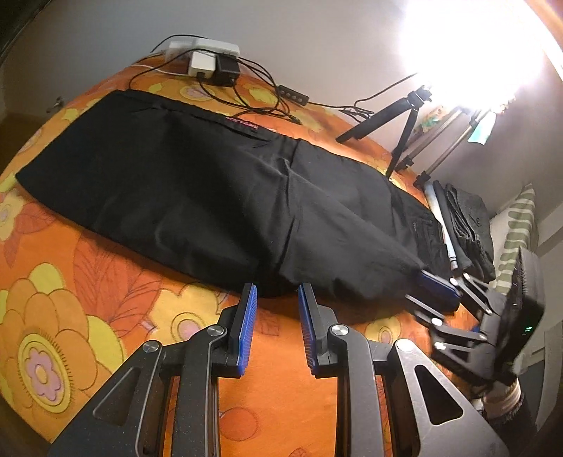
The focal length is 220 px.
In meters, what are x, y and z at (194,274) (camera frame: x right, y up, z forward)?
(-0.059, -0.030, 0.143)

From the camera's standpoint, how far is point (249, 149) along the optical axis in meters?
0.231

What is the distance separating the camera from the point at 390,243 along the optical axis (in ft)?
0.632

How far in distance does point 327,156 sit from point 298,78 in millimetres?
249

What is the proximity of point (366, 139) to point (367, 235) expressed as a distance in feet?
1.175

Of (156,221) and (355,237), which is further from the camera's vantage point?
(355,237)

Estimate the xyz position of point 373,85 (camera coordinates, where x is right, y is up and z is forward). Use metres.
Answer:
(0.216, 0.330, 0.372)

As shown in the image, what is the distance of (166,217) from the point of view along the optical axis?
15.3 cm

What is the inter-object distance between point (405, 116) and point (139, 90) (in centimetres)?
56.4

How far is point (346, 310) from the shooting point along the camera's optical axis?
0.183m

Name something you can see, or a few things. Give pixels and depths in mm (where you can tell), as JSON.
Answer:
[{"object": "striped pillow", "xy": [517, 229]}, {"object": "black tripod", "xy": [384, 115], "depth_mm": 302}, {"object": "orange flowered bedspread", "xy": [88, 299]}]

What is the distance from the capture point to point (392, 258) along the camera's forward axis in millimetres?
186

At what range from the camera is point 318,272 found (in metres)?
0.161

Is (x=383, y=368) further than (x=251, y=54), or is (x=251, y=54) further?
(x=251, y=54)

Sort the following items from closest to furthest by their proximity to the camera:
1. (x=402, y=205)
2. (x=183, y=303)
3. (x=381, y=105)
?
1. (x=183, y=303)
2. (x=402, y=205)
3. (x=381, y=105)

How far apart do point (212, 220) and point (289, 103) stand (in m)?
0.327

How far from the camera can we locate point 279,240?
162 millimetres

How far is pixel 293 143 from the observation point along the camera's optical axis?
0.272 metres
